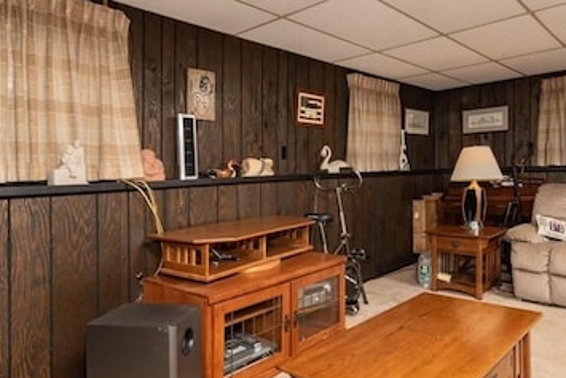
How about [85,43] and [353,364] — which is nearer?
[353,364]

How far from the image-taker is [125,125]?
8.05ft

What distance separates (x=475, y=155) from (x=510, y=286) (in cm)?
134

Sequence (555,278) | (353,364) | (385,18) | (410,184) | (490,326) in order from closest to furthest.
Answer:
(353,364)
(490,326)
(385,18)
(555,278)
(410,184)

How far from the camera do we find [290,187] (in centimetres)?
356

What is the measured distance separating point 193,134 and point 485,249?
2746 millimetres

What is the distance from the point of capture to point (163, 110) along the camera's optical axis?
8.91ft

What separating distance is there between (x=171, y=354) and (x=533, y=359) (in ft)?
7.06

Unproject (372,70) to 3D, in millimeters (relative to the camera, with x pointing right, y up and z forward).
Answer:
(892, 1156, 4192)

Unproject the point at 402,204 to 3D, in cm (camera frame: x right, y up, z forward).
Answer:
(138, -19, 475)

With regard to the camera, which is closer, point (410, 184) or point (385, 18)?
point (385, 18)

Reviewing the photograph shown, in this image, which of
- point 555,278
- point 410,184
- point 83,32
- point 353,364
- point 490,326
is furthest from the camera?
point 410,184

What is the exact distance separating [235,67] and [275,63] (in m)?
0.44

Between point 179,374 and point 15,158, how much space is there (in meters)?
1.31

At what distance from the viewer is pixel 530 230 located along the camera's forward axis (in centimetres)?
367

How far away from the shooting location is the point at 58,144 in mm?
2236

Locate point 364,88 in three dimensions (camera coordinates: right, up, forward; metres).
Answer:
(0.82, 0.99, 4.24)

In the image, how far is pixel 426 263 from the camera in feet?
13.5

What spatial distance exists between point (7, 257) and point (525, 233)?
383 cm

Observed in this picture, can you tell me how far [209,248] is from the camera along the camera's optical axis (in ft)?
7.42

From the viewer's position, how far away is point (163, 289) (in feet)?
7.28

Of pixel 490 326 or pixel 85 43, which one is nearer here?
pixel 490 326

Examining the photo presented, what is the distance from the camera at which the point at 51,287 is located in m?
2.16
